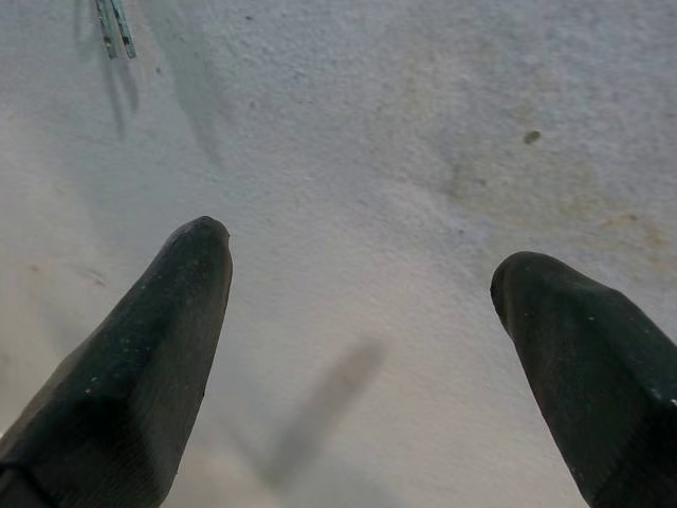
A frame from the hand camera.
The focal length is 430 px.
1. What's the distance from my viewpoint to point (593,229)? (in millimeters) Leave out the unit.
112
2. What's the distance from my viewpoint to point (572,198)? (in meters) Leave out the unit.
0.111
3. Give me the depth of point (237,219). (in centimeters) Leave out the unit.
18.5
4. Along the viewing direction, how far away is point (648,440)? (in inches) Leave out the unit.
2.3
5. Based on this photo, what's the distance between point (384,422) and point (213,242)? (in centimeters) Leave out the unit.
15.7
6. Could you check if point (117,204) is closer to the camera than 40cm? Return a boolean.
True
